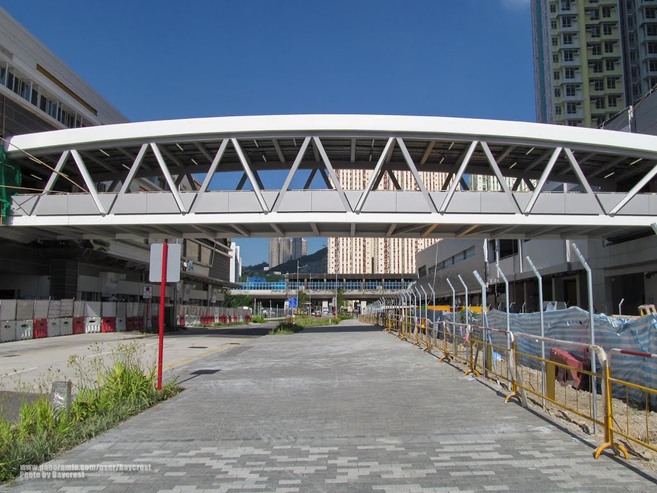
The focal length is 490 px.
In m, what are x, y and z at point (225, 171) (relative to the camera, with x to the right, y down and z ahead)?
(-6.57, -4.77, 31.59)

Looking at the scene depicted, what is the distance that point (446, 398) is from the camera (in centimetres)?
879

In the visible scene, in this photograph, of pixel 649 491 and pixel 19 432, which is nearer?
pixel 649 491

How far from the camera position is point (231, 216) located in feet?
84.3

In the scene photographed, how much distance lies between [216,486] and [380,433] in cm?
256

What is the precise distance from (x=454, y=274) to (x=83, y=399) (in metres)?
65.9

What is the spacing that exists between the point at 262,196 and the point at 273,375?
15.0 meters

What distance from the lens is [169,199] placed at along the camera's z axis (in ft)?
86.5

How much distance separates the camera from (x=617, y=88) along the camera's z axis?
78188mm

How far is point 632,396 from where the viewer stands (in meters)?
8.77

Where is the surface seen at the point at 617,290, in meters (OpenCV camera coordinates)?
(20.73, 3.15, 35.50)

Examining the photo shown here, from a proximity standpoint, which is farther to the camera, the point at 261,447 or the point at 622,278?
the point at 622,278

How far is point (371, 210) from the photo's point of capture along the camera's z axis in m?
25.7

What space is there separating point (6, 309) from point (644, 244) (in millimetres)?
35353

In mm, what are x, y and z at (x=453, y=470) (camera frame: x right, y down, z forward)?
(1295, 2308, 5109)

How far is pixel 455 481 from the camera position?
480cm

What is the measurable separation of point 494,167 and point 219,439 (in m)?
22.2

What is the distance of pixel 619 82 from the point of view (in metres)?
78.2

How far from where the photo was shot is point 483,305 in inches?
436

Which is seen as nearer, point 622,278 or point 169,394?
point 169,394

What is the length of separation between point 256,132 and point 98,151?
10.3 meters

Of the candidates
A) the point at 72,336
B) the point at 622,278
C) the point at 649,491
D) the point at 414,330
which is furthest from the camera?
the point at 622,278

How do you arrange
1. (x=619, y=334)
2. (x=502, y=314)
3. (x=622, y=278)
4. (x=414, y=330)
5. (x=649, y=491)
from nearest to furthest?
1. (x=649, y=491)
2. (x=619, y=334)
3. (x=502, y=314)
4. (x=414, y=330)
5. (x=622, y=278)
